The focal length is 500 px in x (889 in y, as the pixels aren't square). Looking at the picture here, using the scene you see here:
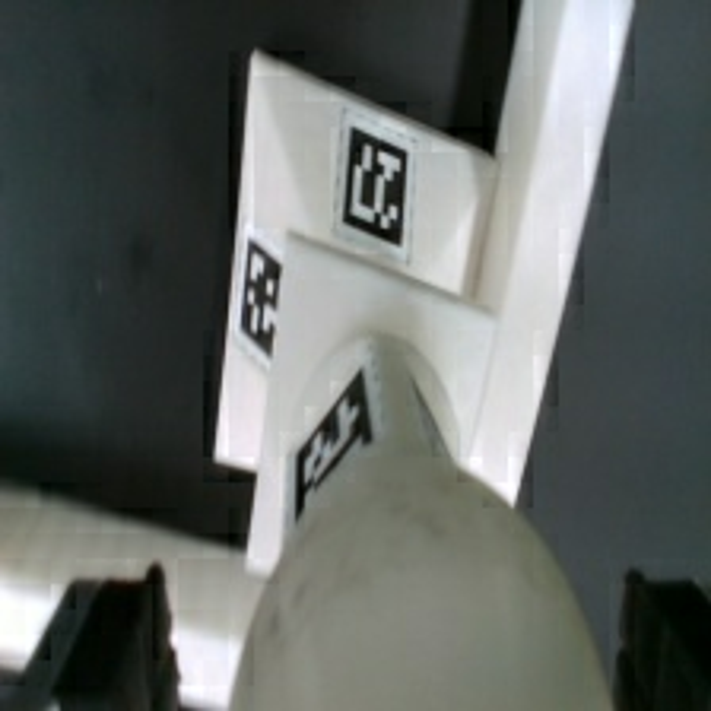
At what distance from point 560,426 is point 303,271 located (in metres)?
0.139

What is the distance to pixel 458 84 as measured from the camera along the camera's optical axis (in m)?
0.177

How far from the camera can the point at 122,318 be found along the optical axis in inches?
7.21

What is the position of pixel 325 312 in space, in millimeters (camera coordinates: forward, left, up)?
(124, 9, 5)

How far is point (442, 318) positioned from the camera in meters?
0.127

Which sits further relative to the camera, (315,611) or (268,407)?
(268,407)

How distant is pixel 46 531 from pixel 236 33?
12.3 centimetres

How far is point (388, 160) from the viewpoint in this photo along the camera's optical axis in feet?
0.546

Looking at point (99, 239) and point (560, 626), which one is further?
point (99, 239)

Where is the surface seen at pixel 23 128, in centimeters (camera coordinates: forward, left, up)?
(16.5, 11.1, 4.1)

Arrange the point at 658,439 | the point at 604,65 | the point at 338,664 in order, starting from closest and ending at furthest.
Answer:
the point at 338,664
the point at 604,65
the point at 658,439

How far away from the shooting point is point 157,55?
165 mm

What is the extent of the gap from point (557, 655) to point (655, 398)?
0.600 feet

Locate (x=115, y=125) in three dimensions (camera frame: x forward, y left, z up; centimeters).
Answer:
(16.8, 8.2, 4.2)

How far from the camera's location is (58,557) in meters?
0.181

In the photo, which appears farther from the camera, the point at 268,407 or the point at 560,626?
the point at 268,407

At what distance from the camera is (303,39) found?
0.553 feet

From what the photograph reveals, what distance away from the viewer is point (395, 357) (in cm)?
11.8

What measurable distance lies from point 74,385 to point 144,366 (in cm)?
2.6

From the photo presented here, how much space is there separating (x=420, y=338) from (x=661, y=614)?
65 millimetres

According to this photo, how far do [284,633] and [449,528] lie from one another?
2.4 cm

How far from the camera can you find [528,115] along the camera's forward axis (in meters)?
0.160

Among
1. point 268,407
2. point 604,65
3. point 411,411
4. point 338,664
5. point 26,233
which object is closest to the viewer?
point 338,664
